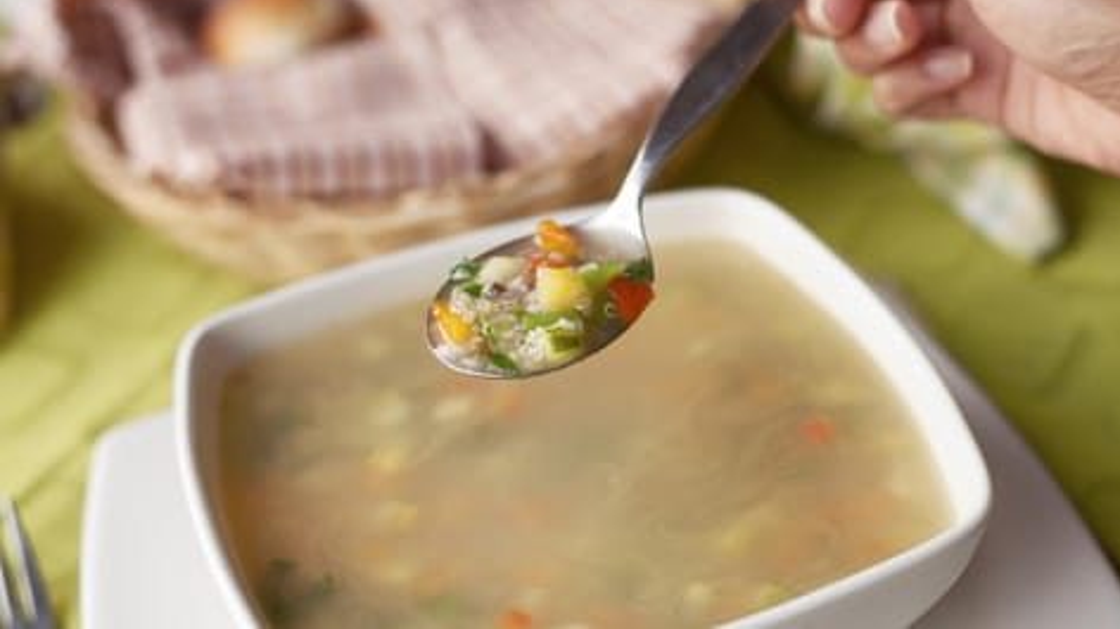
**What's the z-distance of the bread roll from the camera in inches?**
Around 37.5 inches.

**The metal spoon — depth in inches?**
Around 29.3 inches.

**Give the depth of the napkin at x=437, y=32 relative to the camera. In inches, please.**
Around 37.5 inches.

